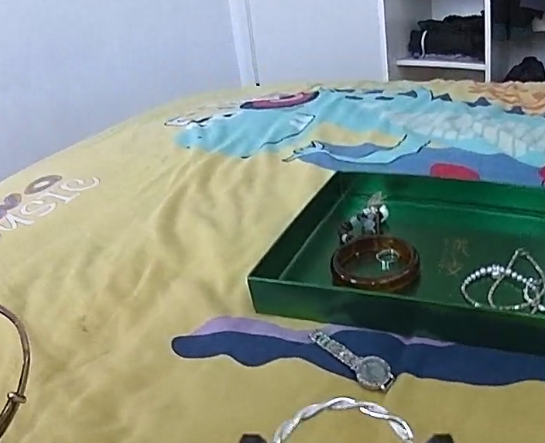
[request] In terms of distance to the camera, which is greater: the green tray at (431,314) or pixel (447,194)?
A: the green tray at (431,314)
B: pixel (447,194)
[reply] B
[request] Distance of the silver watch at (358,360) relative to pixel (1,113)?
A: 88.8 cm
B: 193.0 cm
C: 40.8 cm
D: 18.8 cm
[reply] B
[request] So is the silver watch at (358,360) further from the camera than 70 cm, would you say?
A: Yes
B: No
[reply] B
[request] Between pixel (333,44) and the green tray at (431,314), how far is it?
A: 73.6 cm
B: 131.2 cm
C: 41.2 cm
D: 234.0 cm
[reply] D
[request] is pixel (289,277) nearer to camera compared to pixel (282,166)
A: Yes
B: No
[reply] A
